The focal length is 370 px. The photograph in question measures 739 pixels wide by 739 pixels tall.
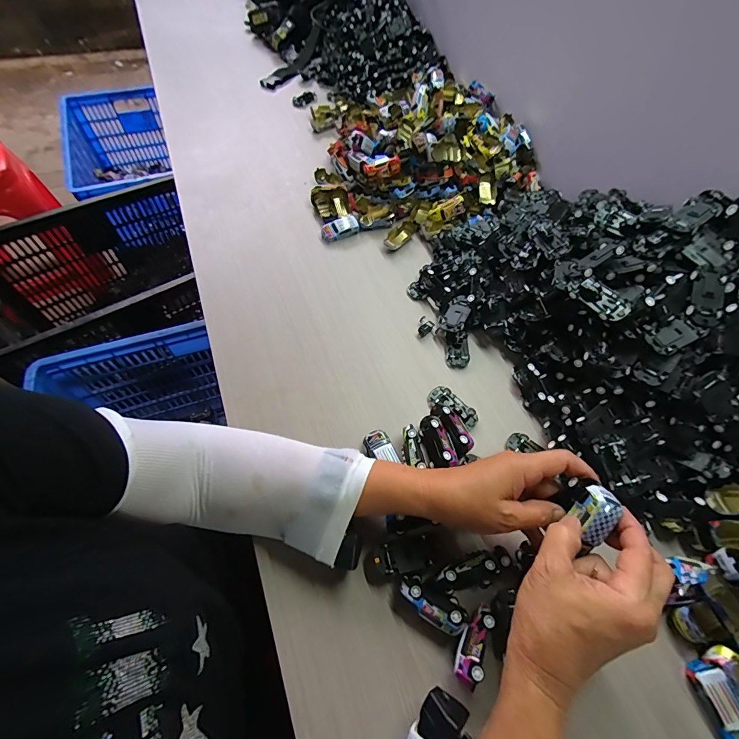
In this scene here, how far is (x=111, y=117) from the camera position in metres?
1.33

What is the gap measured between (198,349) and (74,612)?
2.482 feet

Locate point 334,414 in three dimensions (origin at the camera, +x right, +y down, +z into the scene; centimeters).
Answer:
(-4.1, 5.3, 42.9)

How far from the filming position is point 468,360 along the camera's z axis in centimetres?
47.1

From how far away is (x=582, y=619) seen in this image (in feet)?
0.77

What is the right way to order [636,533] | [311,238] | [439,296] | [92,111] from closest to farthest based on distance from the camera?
[636,533]
[439,296]
[311,238]
[92,111]

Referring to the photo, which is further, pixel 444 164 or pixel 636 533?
pixel 444 164

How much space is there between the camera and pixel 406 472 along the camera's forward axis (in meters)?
0.33

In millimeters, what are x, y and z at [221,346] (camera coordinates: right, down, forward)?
(-192, -30, 478)

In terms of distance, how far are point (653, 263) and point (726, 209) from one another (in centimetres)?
9.4

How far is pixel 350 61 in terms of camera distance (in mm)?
798

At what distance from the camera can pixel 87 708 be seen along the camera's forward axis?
177mm

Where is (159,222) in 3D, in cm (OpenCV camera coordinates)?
(-67.8, -47.6, 118.7)

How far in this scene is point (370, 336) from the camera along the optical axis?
1.580 feet

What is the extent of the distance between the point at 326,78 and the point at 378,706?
41.80 inches

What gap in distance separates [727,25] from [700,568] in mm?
1343

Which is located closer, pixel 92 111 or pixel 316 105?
pixel 316 105

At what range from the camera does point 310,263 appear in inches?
21.22

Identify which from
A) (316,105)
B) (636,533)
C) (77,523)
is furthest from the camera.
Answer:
(316,105)

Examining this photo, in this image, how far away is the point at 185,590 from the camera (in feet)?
0.85

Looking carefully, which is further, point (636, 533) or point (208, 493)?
point (208, 493)

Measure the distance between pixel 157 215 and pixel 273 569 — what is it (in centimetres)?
121.2

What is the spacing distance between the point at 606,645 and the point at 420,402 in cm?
26.0
